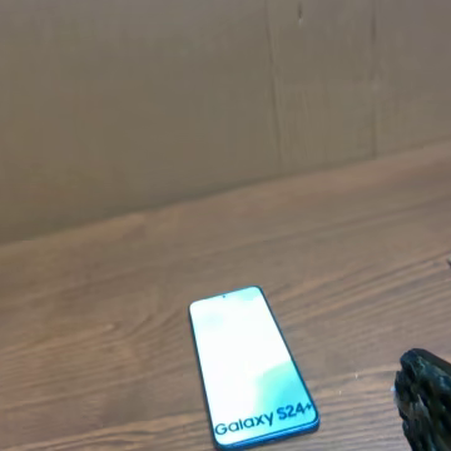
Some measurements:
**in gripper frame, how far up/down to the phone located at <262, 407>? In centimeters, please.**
17.7 cm down.

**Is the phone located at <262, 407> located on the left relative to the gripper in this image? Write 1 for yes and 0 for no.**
0

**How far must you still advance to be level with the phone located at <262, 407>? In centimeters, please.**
Roughly 13.7 cm.

